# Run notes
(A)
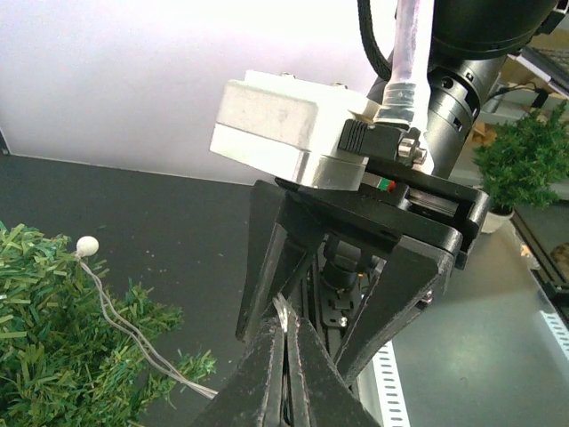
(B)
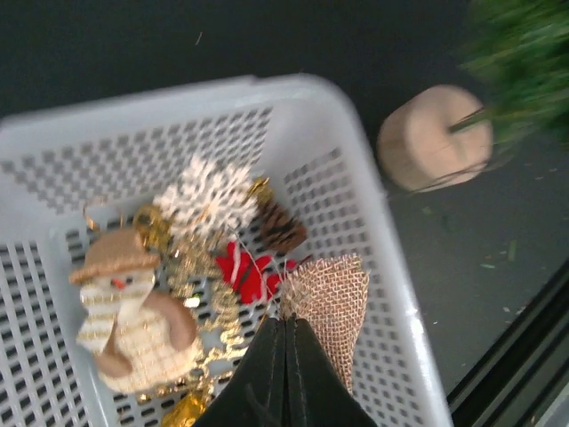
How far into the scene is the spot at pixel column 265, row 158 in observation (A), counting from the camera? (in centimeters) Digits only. 10
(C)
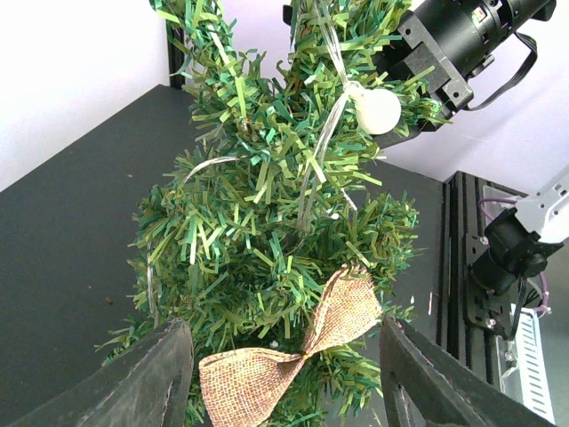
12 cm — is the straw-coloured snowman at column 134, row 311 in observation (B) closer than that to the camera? nope
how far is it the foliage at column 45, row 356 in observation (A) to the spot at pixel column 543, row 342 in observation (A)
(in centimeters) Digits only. 78
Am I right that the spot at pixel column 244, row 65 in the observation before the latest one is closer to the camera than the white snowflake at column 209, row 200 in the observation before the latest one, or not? nope
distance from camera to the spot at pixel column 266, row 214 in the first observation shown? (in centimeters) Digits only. 16
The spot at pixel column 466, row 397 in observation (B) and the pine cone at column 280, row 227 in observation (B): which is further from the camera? spot at pixel column 466, row 397 in observation (B)
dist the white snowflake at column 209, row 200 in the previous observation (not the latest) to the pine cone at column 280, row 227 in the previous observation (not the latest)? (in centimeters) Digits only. 6
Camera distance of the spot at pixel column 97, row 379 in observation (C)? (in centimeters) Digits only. 6
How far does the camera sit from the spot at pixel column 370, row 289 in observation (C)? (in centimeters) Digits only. 20
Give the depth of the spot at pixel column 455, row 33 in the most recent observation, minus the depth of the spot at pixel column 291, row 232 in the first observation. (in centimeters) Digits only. 4
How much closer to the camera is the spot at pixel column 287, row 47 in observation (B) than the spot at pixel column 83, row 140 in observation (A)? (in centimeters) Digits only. 47
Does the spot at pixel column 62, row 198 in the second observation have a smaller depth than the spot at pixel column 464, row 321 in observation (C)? yep
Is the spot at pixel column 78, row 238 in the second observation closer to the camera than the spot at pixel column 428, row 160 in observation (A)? nope
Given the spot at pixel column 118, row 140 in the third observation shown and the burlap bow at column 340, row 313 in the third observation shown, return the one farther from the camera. spot at pixel column 118, row 140 in the third observation shown
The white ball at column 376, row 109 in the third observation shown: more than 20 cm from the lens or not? nope
